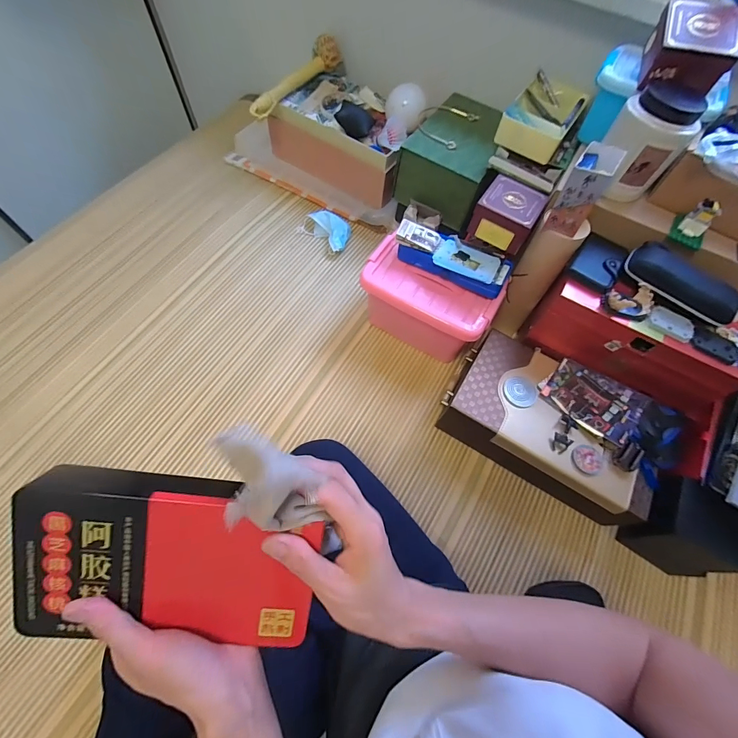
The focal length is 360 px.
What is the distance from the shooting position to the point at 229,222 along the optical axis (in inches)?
36.41

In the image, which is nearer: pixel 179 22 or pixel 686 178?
pixel 686 178

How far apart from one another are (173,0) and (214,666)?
161.9cm

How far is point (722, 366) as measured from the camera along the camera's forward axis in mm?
528

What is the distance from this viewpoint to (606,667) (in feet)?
0.91

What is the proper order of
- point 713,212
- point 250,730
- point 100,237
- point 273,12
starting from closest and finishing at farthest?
1. point 250,730
2. point 713,212
3. point 100,237
4. point 273,12

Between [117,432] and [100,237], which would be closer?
[117,432]

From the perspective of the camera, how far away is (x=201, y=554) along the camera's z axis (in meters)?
0.26

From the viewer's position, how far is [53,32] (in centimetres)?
101.2

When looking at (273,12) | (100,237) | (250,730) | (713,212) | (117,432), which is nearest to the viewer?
(250,730)

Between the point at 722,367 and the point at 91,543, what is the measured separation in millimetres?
772

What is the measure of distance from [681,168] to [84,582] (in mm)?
879

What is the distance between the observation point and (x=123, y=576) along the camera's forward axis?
25.1 centimetres

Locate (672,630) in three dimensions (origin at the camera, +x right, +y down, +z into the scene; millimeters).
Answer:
(497, 427, 586)

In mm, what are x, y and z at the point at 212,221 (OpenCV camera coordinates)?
(-404, -380, 922)

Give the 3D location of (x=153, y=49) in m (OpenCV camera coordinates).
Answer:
(-0.716, -1.062, 1.190)

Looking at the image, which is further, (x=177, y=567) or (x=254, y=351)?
(x=254, y=351)

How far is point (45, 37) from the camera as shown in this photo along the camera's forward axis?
100.3 centimetres

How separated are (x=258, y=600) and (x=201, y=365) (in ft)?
1.91

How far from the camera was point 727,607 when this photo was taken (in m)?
0.60

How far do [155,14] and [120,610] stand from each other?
161.9 centimetres

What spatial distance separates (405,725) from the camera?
0.29 meters

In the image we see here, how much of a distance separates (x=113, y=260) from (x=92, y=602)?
84.8 cm
